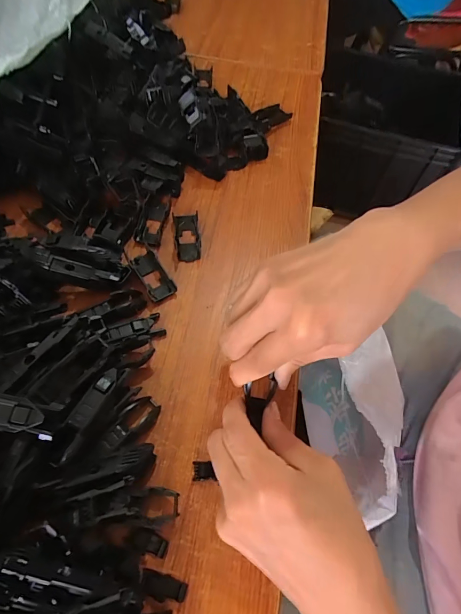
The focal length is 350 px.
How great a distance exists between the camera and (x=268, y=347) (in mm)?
190

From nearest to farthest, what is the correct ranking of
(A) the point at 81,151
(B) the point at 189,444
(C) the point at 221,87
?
1. (B) the point at 189,444
2. (A) the point at 81,151
3. (C) the point at 221,87

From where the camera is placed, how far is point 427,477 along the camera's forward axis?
31.3 cm

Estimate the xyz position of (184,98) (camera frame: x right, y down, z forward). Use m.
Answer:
(-0.048, -0.215, 0.361)

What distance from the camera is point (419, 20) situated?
1038 millimetres

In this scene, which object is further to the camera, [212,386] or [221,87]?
[221,87]

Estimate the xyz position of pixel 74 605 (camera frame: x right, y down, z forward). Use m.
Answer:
(-0.073, 0.141, 0.164)

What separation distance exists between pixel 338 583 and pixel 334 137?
0.94 m

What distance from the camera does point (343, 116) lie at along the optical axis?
1.16 metres

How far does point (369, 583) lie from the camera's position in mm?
166

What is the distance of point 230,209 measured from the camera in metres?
0.35

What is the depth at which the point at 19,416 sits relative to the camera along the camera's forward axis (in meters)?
0.18

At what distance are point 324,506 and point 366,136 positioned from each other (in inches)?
37.21

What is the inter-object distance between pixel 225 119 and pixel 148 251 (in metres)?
0.18

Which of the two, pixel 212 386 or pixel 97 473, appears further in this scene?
pixel 212 386

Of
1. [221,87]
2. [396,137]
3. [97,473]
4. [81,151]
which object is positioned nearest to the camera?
[97,473]

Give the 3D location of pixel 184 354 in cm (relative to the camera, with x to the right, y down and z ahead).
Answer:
(-3.6, 3.7, 27.1)

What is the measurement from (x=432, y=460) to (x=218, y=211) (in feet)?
1.00

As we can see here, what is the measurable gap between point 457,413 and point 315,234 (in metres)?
0.34

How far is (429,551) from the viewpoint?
0.28 metres

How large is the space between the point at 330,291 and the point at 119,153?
10.73 inches

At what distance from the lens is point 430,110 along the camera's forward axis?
3.663 feet
